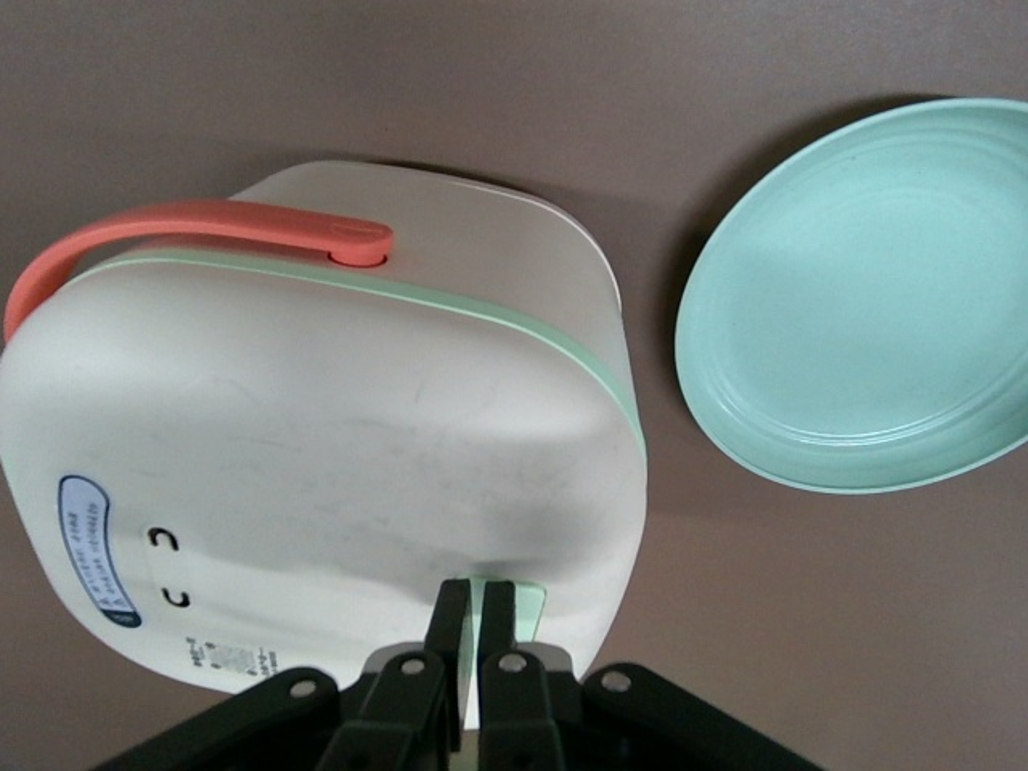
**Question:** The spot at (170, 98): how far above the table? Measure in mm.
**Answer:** 0 mm

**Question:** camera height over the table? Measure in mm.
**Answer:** 298 mm

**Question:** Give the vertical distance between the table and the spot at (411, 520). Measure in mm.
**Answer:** 186 mm

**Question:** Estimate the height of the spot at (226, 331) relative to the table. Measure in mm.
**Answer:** 174 mm

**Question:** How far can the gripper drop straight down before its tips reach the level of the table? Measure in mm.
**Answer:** 194 mm

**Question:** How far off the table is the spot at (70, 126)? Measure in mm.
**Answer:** 0 mm

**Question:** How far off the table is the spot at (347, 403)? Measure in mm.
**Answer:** 181 mm

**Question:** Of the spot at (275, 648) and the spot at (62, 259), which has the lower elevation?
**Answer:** the spot at (62, 259)

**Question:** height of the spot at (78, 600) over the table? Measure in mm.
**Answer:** 183 mm

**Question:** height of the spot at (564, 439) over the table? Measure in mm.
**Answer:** 176 mm

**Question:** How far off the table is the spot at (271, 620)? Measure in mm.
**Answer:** 186 mm

